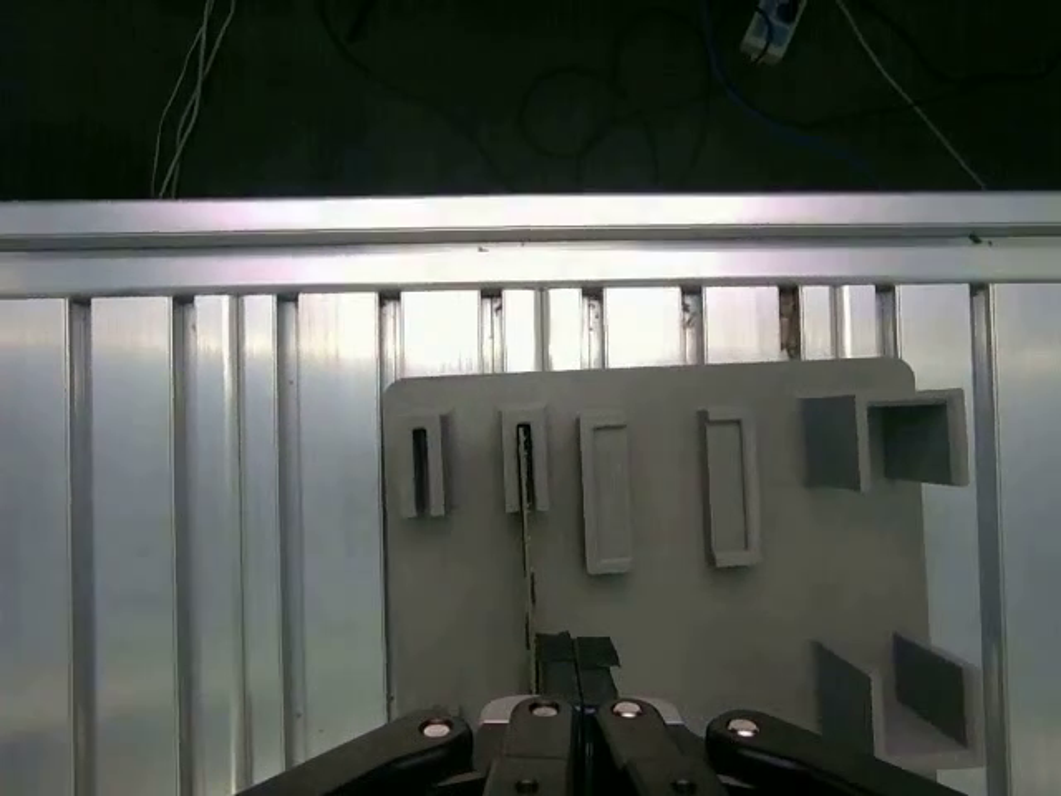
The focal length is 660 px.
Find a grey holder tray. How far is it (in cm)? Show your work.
Position in the image: (726, 513)
Edges: (386, 578), (923, 563)
Apparent size = √((923 − 386)² + (578 − 563)²) = 537 px
Real size ≈ 20.9 cm
Depth = focal length × real size ÷ apparent size = 660 × 20.9 ÷ 537 = 25.7 cm
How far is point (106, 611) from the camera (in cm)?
25.0
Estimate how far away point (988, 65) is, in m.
1.135
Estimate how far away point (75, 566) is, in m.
0.251
